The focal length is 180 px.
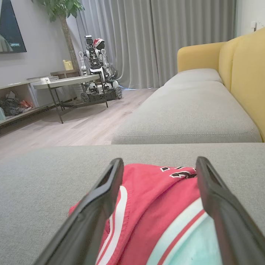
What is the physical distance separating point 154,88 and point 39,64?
1935 millimetres

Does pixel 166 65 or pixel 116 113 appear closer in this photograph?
pixel 116 113

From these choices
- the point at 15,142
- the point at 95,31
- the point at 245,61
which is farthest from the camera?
the point at 95,31

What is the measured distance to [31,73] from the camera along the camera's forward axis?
2.892 meters

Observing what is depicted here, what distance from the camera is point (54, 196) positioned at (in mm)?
357

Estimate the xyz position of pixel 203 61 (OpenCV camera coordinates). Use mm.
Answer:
(974, -981, 2417)

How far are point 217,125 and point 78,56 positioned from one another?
11.505 feet

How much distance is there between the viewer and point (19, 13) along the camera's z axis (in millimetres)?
2700

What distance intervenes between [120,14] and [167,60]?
1.211 m

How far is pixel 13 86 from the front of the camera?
2600 millimetres

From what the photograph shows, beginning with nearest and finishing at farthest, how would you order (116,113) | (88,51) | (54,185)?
(54,185) → (116,113) → (88,51)

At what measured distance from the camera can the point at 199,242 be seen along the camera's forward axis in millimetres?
160

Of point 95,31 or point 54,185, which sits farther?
point 95,31

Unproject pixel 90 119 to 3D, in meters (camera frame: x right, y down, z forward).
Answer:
(-0.477, -0.145, 2.228)

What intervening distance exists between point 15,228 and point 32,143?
1.702m

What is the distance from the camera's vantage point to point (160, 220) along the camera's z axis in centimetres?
17.7

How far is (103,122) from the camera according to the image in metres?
2.056

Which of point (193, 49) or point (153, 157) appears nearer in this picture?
point (153, 157)

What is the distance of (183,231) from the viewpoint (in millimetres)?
167

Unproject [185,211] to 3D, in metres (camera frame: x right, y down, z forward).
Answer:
(0.054, 0.080, 0.180)

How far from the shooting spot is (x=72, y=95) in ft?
11.548

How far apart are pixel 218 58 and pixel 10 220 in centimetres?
262.1
